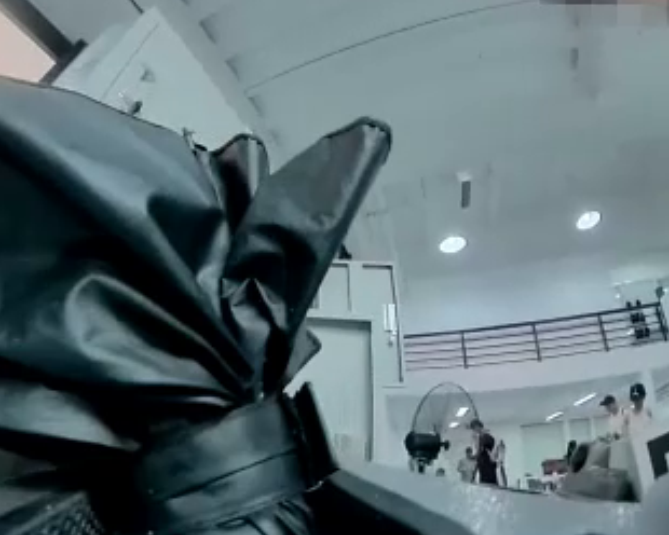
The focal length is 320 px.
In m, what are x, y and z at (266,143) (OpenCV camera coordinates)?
(-0.368, -0.746, 1.890)

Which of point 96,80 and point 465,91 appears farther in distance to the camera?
point 465,91

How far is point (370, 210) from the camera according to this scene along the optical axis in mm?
5652

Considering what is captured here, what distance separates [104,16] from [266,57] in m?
0.802

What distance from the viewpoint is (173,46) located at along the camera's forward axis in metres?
0.489

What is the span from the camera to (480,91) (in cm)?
180.9

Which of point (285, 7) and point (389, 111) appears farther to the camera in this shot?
point (389, 111)

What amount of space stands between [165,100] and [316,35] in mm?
1367

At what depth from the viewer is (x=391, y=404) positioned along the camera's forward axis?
666.3cm

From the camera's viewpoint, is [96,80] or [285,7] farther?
[285,7]

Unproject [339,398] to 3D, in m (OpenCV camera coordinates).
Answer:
(0.013, 0.159, 0.394)

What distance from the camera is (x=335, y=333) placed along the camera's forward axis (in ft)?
1.445

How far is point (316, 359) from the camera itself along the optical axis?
1.368ft

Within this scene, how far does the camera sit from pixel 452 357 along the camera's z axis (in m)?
6.853

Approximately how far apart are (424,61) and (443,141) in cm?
54.5

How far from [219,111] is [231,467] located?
0.680 m

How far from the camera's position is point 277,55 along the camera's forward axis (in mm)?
1533
